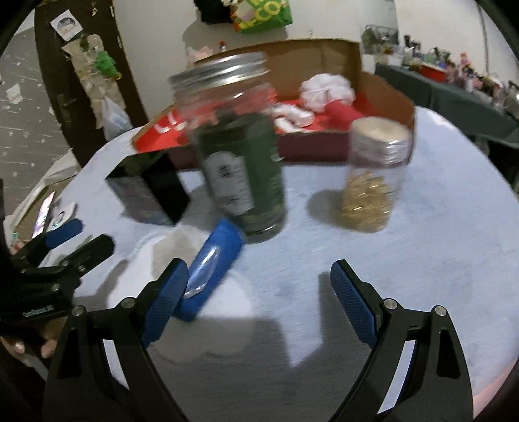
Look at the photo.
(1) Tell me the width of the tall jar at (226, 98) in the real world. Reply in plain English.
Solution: 50 mm, roughly.
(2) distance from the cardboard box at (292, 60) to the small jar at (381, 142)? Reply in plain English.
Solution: Looks like 354 mm.
